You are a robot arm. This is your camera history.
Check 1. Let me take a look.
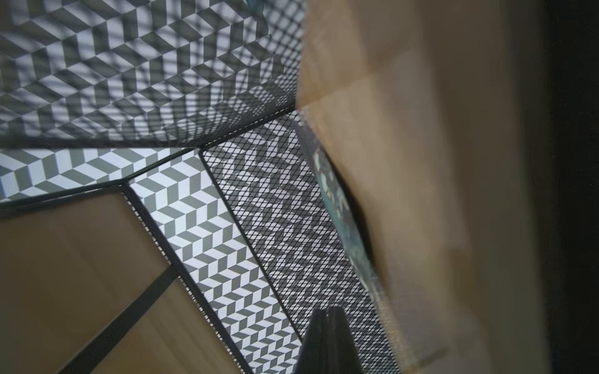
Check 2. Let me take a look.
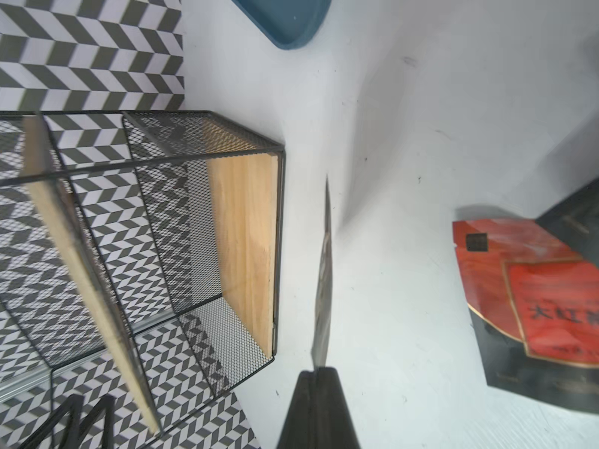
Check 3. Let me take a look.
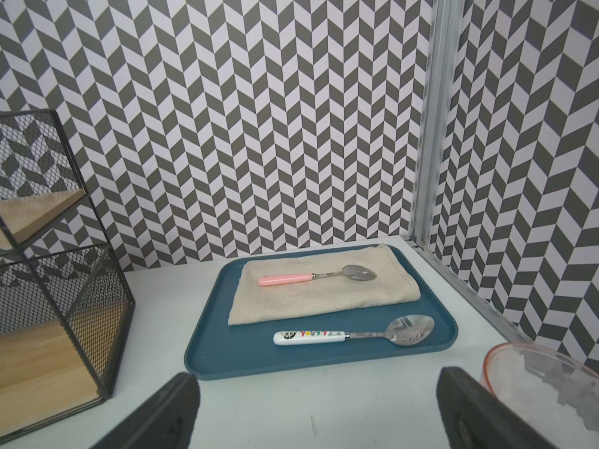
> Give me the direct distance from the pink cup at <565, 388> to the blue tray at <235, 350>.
Approx. 28.1 cm
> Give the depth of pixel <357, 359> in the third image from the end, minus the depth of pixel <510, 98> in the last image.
-27.8 cm
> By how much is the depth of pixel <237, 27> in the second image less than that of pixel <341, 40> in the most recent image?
18.4 cm
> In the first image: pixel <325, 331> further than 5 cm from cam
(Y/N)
Y
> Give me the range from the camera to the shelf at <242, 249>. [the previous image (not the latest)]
Approx. 32.8 cm
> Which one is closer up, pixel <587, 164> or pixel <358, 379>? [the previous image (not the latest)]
Pixel <587, 164>
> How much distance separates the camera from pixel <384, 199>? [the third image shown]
Approx. 53.5 cm
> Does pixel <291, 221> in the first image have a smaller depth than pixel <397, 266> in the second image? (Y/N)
N
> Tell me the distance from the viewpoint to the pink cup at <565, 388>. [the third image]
Approx. 16.8 cm
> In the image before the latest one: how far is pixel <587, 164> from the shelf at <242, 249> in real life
Approx. 30.0 cm
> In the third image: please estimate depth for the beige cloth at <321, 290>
Approx. 35.8 cm
